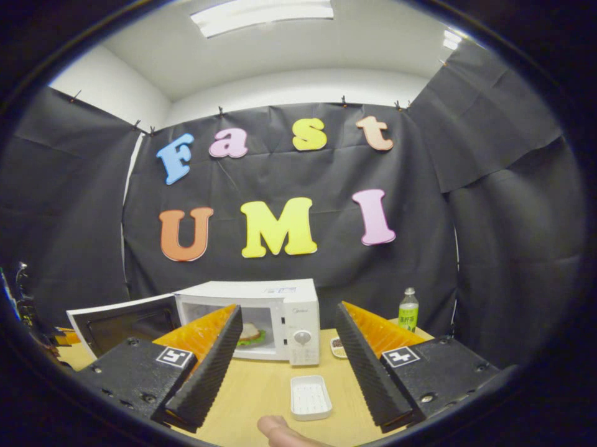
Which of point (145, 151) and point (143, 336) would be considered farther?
point (145, 151)

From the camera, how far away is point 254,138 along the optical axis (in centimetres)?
100.4

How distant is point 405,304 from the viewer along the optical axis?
1.576 feet

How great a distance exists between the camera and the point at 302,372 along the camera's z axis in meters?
0.379

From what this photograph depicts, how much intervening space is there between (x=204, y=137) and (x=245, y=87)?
956mm

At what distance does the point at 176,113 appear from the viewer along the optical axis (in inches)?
54.57

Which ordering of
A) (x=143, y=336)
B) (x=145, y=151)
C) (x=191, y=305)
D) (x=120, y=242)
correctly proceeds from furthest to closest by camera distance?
1. (x=145, y=151)
2. (x=120, y=242)
3. (x=191, y=305)
4. (x=143, y=336)

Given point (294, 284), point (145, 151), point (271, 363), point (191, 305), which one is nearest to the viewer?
point (271, 363)

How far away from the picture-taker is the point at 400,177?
34.56 inches

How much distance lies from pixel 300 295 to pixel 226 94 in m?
1.966

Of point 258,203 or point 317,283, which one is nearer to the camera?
point 317,283

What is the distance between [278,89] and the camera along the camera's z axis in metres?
1.349

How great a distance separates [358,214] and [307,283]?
432 millimetres

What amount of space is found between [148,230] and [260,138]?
0.865 metres

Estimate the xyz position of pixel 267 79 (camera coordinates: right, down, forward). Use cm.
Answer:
(-25.5, -157.1, 139.8)

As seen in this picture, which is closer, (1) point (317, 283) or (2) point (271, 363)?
(2) point (271, 363)

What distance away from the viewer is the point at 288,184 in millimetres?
947

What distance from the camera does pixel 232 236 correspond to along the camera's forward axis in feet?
2.999

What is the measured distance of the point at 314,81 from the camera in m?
1.308

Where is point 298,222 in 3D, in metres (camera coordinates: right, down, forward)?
(0.002, -0.005, 0.906)

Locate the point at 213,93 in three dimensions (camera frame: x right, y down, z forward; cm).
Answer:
(-80.9, -149.5, 143.1)

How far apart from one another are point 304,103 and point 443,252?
1.227 meters

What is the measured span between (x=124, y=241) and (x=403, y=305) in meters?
1.380
